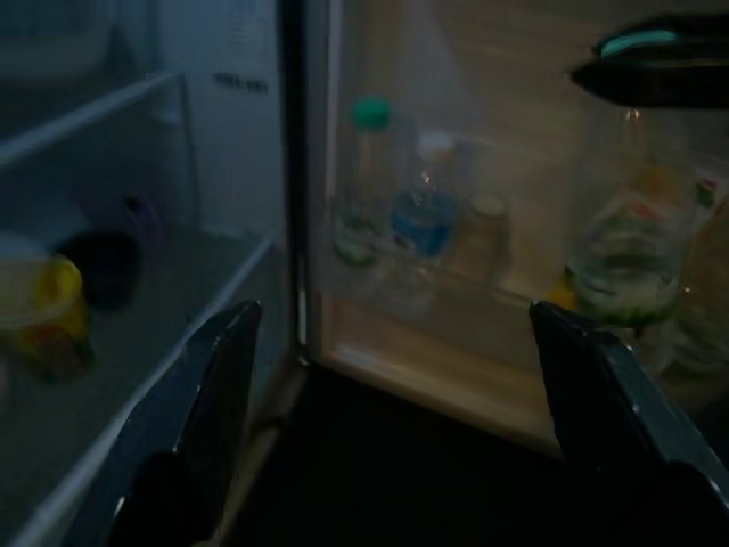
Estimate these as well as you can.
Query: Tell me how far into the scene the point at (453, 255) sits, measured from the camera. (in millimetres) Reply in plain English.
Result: The camera sees the point at (453, 255) at a depth of 456 mm.
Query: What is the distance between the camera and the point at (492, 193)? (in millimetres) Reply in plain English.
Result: From the lens, the point at (492, 193) is about 469 mm away.
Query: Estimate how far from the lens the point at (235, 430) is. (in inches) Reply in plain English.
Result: The point at (235, 430) lies at roughly 3.4 in from the camera.
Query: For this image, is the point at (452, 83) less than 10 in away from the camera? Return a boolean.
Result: false
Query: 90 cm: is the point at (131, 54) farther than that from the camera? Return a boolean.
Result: false
